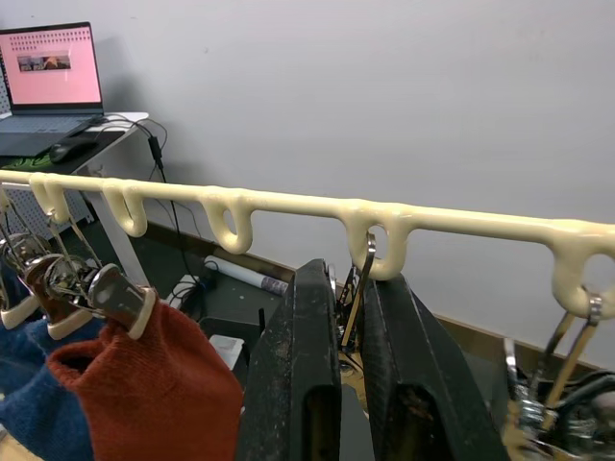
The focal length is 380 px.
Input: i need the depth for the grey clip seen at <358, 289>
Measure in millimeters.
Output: 84 millimeters
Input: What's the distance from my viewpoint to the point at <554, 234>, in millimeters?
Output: 73 millimeters
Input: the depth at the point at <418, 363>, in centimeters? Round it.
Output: 6 centimeters
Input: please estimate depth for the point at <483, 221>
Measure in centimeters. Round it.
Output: 8 centimeters
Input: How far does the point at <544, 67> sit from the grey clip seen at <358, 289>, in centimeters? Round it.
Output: 75 centimeters
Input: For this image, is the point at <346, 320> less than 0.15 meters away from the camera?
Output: yes
